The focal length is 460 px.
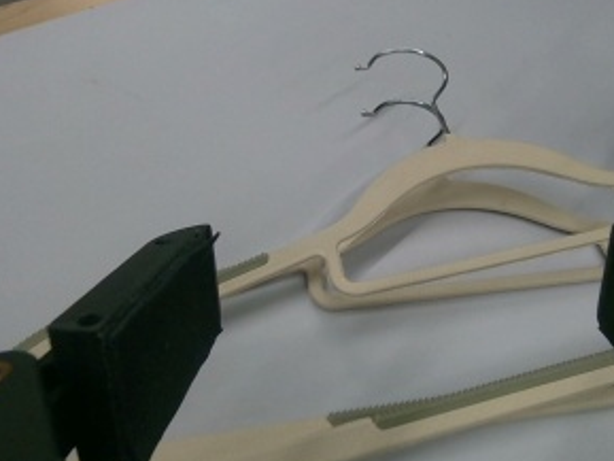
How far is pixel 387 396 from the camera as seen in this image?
180 mm

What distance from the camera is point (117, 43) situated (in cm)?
35.2

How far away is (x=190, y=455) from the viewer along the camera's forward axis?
16.9cm

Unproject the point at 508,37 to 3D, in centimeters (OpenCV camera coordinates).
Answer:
(16.5, -15.9, 35.8)

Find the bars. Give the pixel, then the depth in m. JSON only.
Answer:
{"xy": [464, 398], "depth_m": 0.174}

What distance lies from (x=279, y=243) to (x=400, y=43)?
0.214m

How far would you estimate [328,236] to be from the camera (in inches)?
8.86

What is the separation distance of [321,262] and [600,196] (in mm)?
165

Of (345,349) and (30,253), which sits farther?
(30,253)

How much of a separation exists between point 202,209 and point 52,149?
102mm

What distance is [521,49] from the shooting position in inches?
13.58

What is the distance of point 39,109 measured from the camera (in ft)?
0.990

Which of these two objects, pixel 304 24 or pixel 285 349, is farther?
pixel 304 24

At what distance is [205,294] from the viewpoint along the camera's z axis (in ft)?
0.300

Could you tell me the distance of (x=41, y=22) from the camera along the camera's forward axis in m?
0.406

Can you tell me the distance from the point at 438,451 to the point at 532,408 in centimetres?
4.2

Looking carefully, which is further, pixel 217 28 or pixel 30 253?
pixel 217 28

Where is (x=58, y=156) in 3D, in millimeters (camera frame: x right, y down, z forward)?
(-138, -42, 274)
